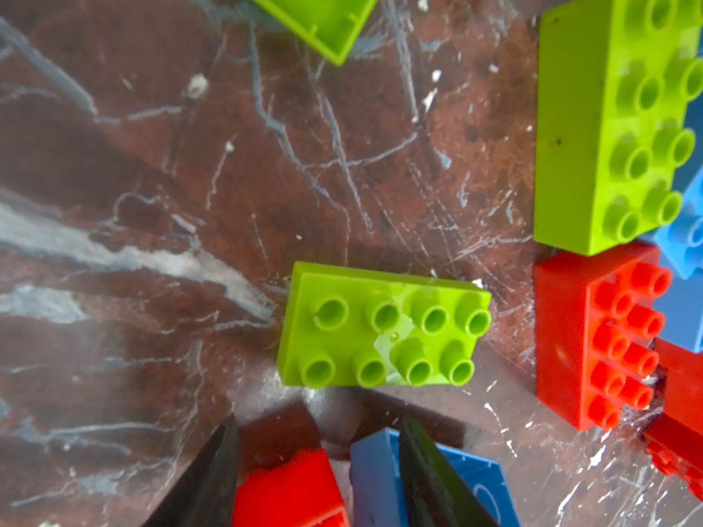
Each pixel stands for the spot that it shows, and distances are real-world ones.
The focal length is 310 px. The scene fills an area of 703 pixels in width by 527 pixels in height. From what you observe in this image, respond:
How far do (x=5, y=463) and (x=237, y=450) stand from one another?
0.188 feet

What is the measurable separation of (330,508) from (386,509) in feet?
0.06

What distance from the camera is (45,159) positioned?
0.187 feet

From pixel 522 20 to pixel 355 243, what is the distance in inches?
2.89

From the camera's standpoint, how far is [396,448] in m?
0.10

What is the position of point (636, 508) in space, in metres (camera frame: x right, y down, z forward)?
(0.192, 0.157, 0.236)

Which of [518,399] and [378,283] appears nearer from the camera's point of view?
[378,283]

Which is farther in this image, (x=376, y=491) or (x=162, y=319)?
(x=376, y=491)

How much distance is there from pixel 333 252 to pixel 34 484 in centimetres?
9.9

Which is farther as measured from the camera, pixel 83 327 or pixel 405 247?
pixel 405 247

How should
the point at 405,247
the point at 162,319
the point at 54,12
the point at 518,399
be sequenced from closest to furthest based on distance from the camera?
the point at 54,12, the point at 162,319, the point at 405,247, the point at 518,399

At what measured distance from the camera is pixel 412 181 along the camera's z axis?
0.09m

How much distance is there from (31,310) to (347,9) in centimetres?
9.1

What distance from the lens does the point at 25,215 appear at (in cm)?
5.8

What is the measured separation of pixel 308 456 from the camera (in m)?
0.10

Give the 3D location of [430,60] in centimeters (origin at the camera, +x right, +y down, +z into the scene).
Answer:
(2.0, -5.0, 8.4)

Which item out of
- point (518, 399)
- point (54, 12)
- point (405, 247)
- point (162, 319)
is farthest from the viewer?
point (518, 399)

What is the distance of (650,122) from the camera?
0.09 meters

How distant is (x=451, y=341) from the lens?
103mm

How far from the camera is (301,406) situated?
100mm

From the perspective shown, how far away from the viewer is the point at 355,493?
0.356 feet

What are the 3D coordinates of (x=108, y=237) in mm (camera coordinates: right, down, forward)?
(-56, -6, 65)

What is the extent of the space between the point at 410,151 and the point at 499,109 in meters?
0.03
